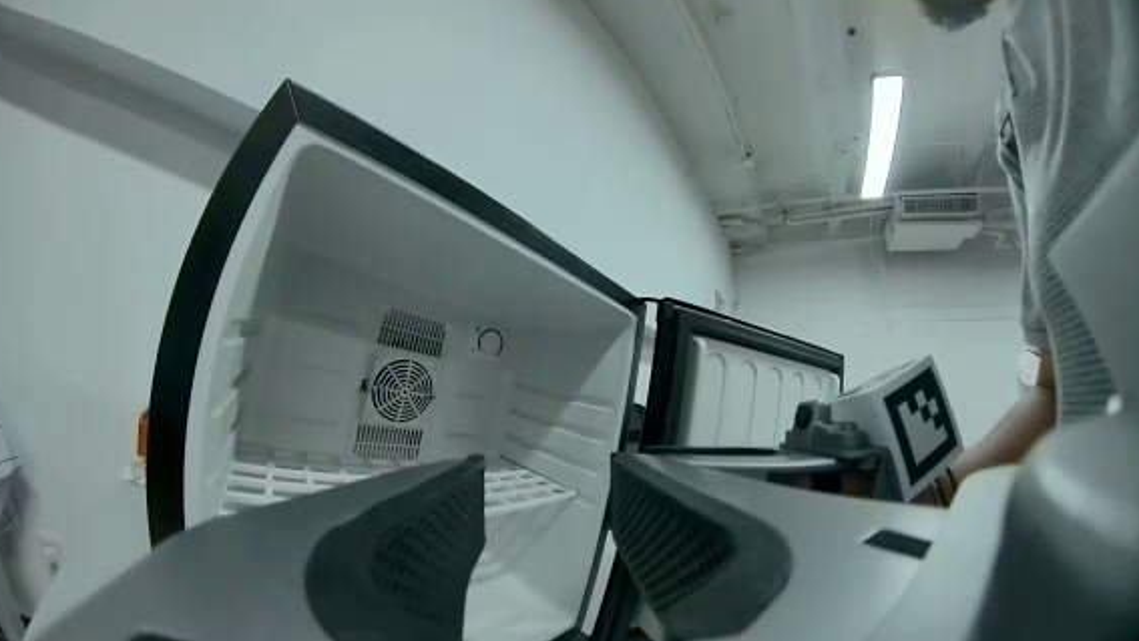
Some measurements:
the round fan grille breadth - 8 centimeters
the round fan grille depth from viewpoint - 36 centimeters
